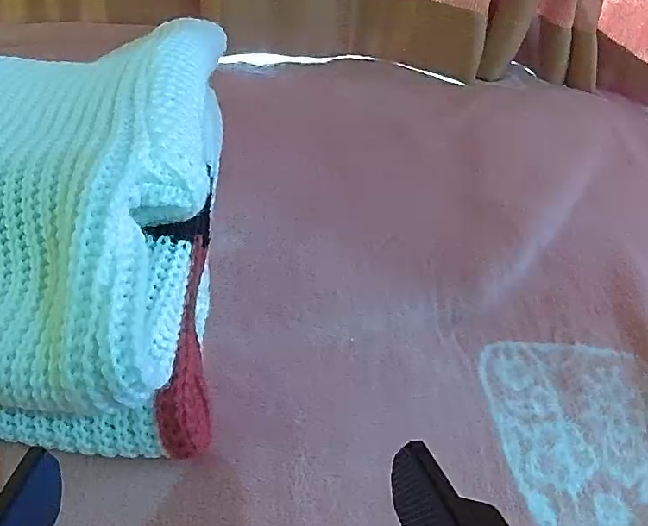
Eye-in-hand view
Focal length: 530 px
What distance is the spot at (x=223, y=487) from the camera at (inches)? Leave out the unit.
6.6
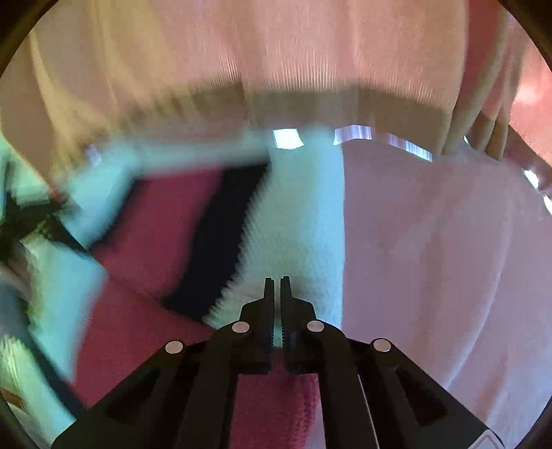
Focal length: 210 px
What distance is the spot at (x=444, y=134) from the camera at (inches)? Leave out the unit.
8.5
